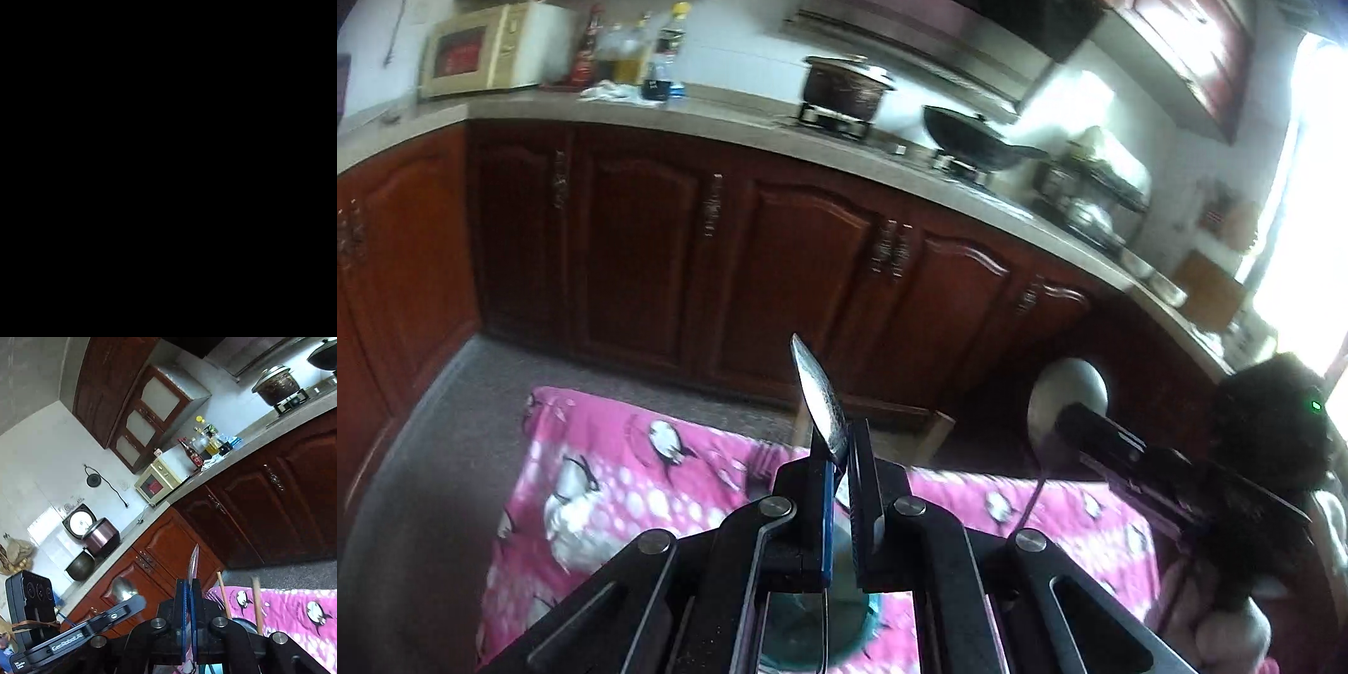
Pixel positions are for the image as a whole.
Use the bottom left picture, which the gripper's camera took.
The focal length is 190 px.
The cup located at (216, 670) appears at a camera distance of 8.4 inches.
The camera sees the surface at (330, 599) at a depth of 7.8 inches.
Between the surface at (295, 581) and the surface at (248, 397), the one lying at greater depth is the surface at (248, 397).
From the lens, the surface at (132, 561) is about 44.8 inches away.
